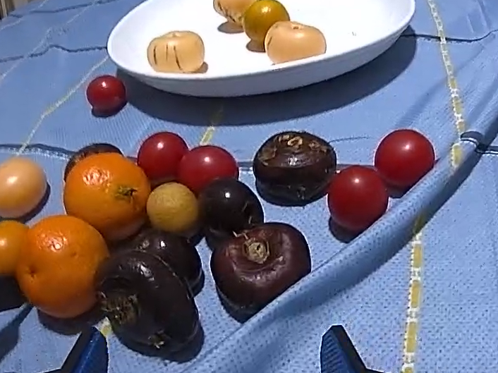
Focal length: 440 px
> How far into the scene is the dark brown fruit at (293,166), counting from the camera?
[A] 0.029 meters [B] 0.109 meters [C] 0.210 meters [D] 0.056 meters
[C] 0.210 meters
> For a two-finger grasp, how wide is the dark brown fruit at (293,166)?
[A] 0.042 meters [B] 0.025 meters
[A] 0.042 meters
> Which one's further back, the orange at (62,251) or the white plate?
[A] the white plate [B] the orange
[A] the white plate
